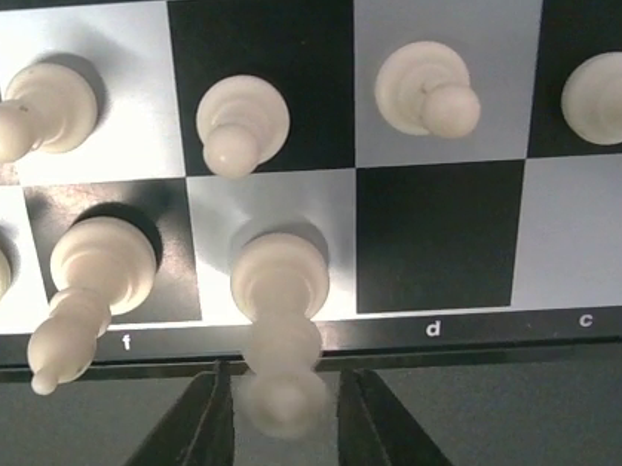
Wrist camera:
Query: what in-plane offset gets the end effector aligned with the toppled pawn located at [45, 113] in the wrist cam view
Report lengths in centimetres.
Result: left: 3.9 cm, up: 4.3 cm
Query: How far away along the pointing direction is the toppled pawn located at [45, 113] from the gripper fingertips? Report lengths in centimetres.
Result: 1.7 cm
